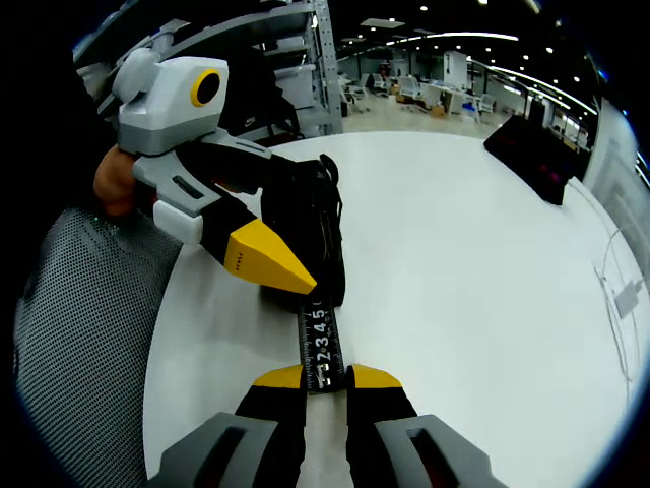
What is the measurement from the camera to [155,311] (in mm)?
185

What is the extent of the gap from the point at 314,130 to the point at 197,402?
1.112 metres

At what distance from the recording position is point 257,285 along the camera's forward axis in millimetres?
173

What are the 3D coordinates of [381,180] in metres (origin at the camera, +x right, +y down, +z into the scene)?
(0.069, -0.099, 0.250)

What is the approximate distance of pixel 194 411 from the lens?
0.106m

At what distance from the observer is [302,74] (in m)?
0.808

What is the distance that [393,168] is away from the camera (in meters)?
0.269

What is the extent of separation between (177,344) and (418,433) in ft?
0.608

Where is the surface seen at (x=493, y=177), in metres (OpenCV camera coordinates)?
(0.262, -0.129, 0.245)

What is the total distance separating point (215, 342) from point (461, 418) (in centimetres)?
18.4

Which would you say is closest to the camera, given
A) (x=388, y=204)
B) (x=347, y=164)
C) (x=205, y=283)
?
(x=205, y=283)

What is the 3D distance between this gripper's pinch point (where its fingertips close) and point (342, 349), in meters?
0.011

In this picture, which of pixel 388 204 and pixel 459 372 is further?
pixel 388 204

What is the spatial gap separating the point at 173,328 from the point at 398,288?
0.198 m

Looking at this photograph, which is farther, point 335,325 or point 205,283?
point 205,283

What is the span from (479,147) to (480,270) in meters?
0.354

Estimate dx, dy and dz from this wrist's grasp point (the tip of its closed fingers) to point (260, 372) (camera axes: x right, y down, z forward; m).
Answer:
(-0.049, 0.015, 0.001)

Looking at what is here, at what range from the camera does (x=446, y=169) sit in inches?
10.28

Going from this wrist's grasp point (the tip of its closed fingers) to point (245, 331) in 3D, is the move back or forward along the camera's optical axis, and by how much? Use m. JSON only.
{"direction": "forward", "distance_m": 0.022}

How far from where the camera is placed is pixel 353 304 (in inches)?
6.01

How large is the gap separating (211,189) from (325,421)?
157 millimetres

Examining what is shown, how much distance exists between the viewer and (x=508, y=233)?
0.573ft

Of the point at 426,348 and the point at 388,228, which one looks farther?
the point at 388,228

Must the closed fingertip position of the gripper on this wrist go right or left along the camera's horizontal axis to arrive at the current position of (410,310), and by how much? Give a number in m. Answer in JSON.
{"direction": "right", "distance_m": 0.056}

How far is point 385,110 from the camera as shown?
9.948 feet

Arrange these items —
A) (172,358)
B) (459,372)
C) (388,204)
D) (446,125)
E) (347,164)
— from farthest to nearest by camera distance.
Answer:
(446,125)
(347,164)
(388,204)
(172,358)
(459,372)

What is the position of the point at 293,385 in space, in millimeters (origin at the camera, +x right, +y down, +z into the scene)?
(-14, 53, 78)
